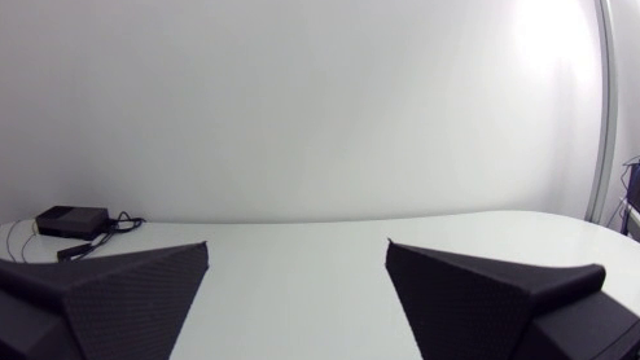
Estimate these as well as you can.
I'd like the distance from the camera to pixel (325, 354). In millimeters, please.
365 millimeters
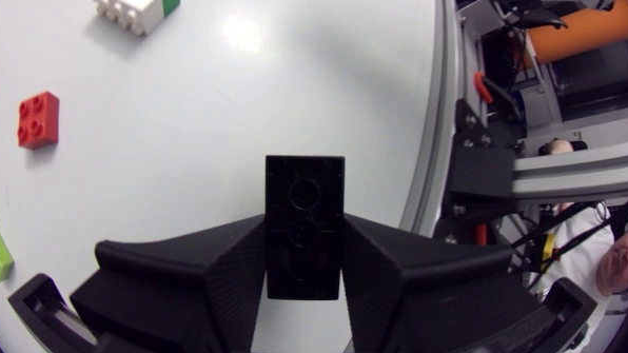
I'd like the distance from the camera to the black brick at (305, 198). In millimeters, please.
101 millimeters
